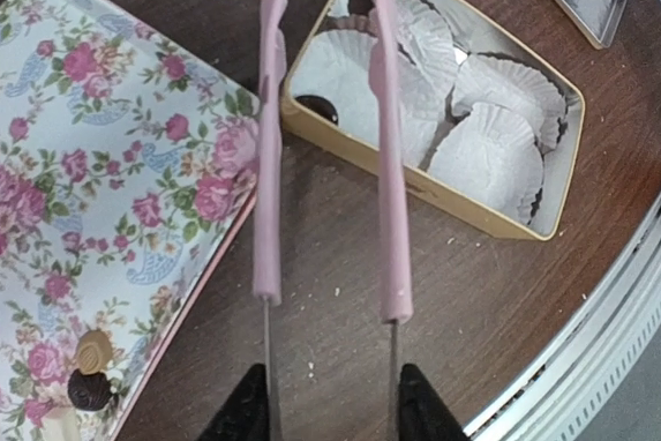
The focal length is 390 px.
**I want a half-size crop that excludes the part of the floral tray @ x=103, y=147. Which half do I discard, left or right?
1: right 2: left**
2

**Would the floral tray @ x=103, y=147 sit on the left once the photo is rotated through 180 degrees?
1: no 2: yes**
1

